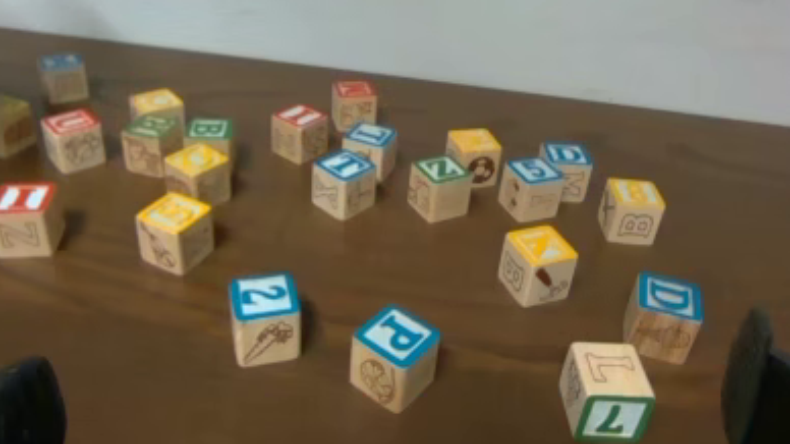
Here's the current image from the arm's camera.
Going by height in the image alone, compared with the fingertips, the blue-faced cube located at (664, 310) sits higher.
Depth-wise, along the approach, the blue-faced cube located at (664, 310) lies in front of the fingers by 0.20 m.
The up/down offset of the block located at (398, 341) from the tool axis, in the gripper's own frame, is 0.12 m down.
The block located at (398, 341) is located 0.20 m from the end effector's fingertips.
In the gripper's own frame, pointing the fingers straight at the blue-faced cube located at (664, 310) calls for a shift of 0.13 m to the right and 0.12 m down.
